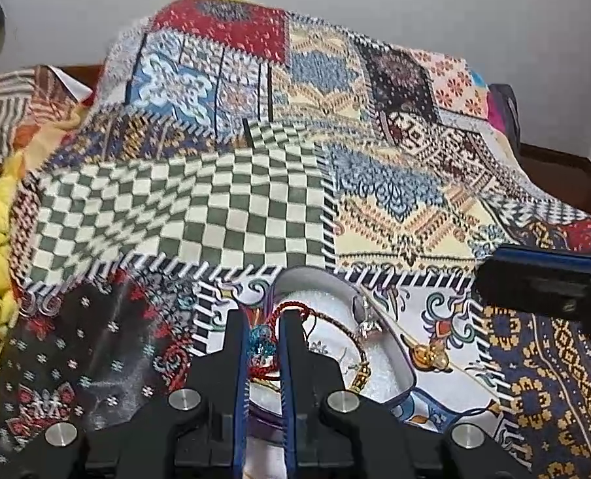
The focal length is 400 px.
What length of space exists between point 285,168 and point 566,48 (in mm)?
1873

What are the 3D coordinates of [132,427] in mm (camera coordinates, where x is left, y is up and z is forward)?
(32, -38, 69)

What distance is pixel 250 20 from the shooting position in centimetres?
65.5

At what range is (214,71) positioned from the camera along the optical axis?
0.571 metres

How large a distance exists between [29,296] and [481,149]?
2.295 feet

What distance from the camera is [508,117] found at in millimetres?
1430

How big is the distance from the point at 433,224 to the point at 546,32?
1.713 meters

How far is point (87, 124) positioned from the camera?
18.42 inches

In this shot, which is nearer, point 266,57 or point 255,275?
point 255,275

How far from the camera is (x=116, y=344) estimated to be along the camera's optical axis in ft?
0.717

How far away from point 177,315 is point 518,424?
0.239 m

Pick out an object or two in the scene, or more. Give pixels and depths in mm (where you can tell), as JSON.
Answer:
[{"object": "patchwork bedspread", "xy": [199, 207], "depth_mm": 277}, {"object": "red cord bracelet", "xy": [297, 310]}, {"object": "heart-shaped white dish", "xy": [387, 362], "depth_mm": 213}]

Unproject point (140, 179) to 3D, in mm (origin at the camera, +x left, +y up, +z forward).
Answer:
(132, 51, 322)

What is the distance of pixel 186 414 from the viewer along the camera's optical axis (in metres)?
0.074

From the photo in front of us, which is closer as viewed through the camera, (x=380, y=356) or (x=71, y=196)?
(x=380, y=356)

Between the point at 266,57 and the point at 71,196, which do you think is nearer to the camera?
the point at 71,196

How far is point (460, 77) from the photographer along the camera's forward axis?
74.8 cm

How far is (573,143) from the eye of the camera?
1.812m
